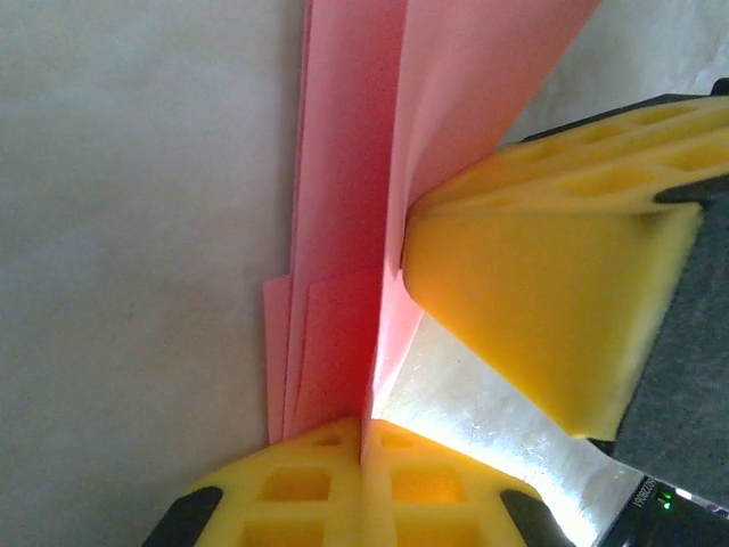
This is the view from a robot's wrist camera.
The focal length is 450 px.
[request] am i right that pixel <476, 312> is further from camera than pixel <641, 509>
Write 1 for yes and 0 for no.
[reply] 0
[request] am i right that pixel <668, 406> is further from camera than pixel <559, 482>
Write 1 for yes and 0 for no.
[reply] 0
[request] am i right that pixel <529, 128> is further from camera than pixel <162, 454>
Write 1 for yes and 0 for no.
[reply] 1
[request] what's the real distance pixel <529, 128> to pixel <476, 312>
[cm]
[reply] Around 6.3 cm.
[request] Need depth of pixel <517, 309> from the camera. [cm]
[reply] 6.4 cm, roughly.
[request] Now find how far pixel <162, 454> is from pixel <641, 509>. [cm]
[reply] Roughly 38.2 cm.
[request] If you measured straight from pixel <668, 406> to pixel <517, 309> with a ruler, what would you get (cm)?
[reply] roughly 2.2 cm
